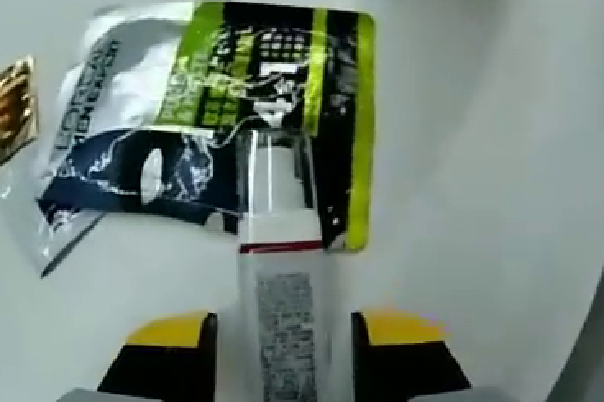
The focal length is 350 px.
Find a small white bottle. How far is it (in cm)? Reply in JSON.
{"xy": [284, 299], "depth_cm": 10.1}
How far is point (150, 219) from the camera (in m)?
0.140
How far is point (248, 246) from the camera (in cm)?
10.7
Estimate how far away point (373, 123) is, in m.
0.150
